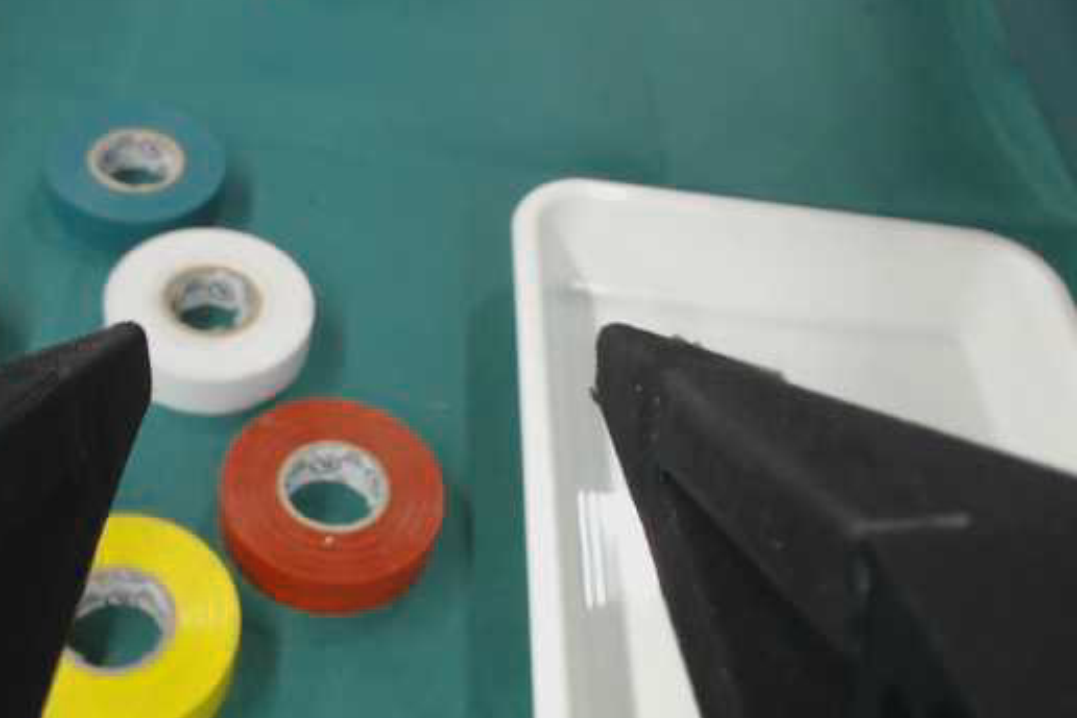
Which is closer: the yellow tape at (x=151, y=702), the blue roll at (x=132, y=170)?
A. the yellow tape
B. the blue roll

A.

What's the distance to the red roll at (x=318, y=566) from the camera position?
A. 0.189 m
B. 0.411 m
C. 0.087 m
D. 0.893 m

B.

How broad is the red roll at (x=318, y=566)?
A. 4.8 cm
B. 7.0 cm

B.

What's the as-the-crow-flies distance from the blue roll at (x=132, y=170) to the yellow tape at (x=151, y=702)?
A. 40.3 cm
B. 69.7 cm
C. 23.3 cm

C.

